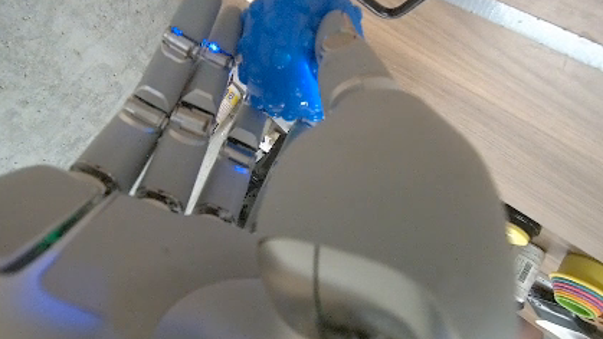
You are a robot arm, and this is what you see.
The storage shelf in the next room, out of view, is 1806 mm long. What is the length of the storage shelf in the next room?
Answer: The storage shelf in the next room is 1806 mm long.
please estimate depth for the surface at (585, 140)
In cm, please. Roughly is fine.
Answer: From the look of it, the surface at (585, 140) is 31 cm from the camera.
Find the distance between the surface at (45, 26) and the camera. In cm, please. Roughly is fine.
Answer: In camera coordinates, the surface at (45, 26) has a depth of 47 cm.
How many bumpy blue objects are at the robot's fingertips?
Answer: Just one
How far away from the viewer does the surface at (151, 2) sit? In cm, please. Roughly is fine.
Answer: From the lens, the surface at (151, 2) is about 63 cm away.
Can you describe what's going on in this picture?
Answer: A grey robotic hand with small blue lights on its fingers is at a shiny, bumpy blue object. Behind it are a wood-grain surface and a plain grey area. Some small items, including a nested stack of colourful rims, are at the lower right.
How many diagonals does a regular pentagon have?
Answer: A regular pentagon has five diagonals.
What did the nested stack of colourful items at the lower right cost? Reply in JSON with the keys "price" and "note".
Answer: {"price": null, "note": "The photo doesn't show what the stack cost, so I can't tell."}
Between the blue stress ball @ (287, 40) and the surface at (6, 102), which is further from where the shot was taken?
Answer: In terms of distance to the camera, between the surface at (6, 102) and the blue stress ball @ (287, 40) the larger belongs to the surface at (6, 102).
